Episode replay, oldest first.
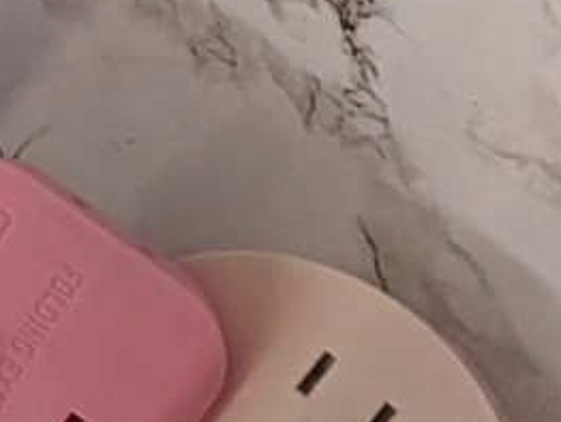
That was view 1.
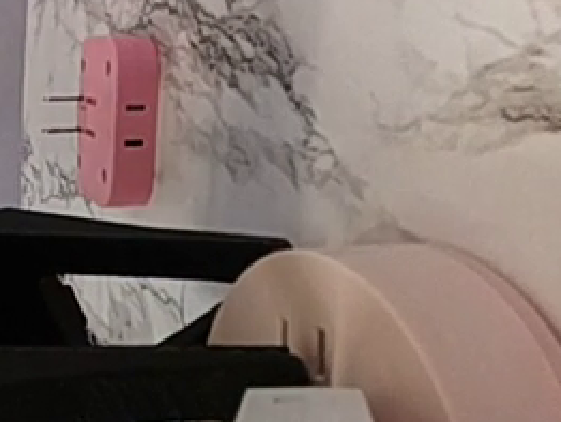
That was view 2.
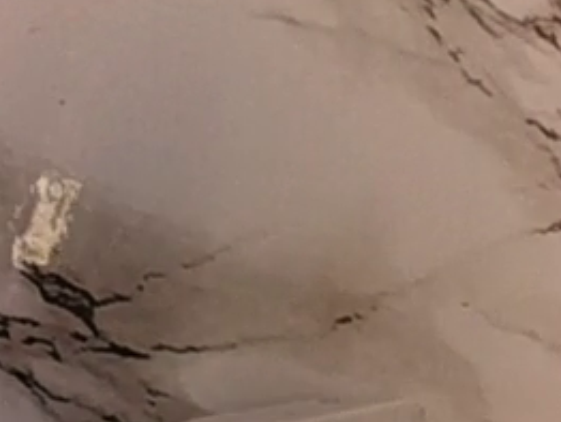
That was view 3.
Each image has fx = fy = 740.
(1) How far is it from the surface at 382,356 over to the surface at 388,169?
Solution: Around 3.4 cm.
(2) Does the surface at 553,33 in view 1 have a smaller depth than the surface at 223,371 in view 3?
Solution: Nope.
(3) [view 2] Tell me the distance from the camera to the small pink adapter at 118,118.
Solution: Around 25.8 cm.
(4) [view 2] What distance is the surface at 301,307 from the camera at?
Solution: Around 12.6 cm.
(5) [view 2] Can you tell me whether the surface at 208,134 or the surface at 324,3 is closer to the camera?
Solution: The surface at 324,3.
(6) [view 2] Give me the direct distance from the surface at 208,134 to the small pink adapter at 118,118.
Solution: Around 4.8 cm.
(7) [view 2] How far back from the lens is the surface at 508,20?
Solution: Around 12.1 cm.
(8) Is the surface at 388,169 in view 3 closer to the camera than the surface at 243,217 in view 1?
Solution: Yep.
